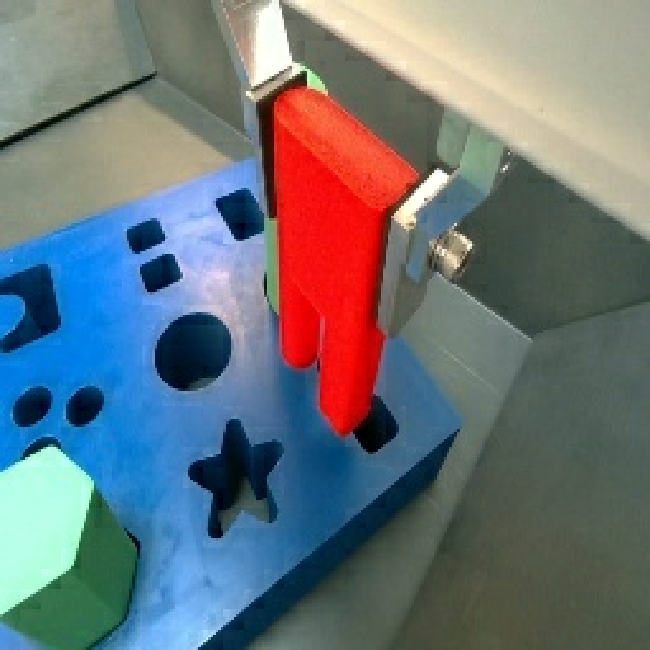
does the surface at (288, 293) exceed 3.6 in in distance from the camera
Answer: yep
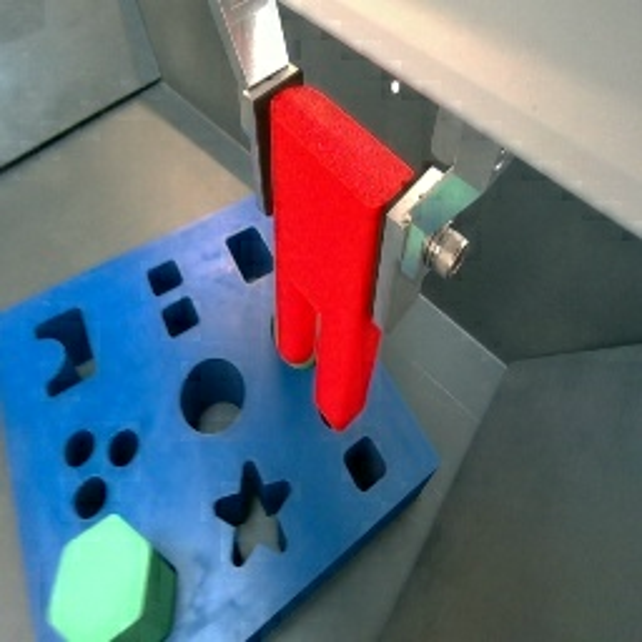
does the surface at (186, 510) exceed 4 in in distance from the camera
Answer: yep
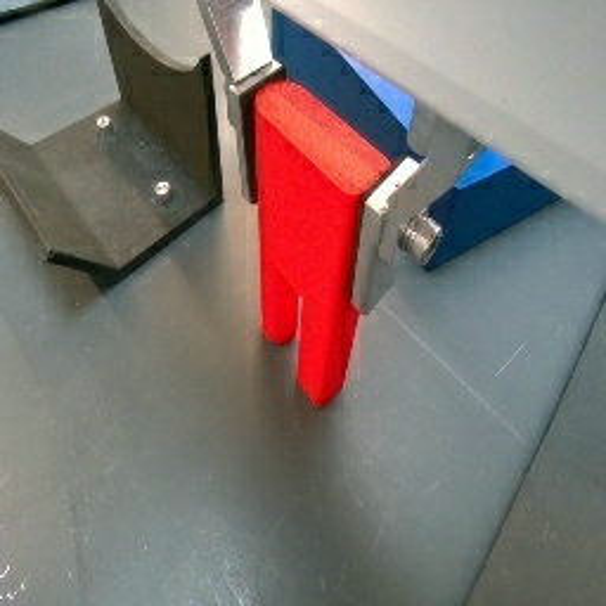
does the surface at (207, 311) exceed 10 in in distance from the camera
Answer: nope
